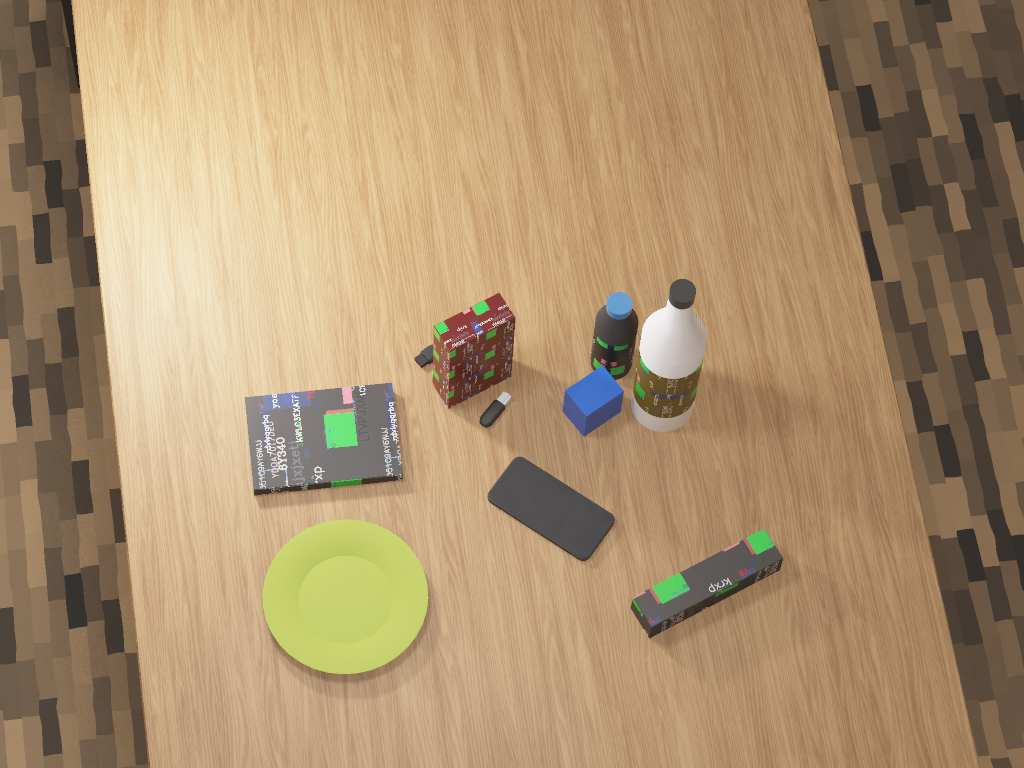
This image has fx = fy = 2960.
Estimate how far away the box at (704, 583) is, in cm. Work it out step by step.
Actual span ≈ 18.5 cm
Edge pixels: (638, 619), (775, 547)
Span in the image = √((775 − 638)² + (619 − 547)²) = 155 px
Distance = focal length × actual span ÷ span in the image = 2960 × 18.5 ÷ 155 = 353.3 cm
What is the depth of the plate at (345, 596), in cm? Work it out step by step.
Actual span ≈ 19.1 cm
Edge pixels: (263, 596), (427, 596)
Span in the image = 427 − 263 = 164 px
Distance = focal length × actual span ÷ span in the image = 2960 × 19.1 ÷ 164 = 344.7 cm
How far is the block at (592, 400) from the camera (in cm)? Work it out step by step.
Actual span ≈ 7.4 cm
Edge pixels: (568, 417), (617, 384)
Span in the image = √((617 − 568)² + (417 − 384)²) = 59 px
Distance = focal length × actual span ÷ span in the image = 2960 × 7.4 ÷ 59 = 371.3 cm
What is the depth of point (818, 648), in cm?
346.3
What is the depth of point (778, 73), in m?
3.796
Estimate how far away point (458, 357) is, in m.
3.462
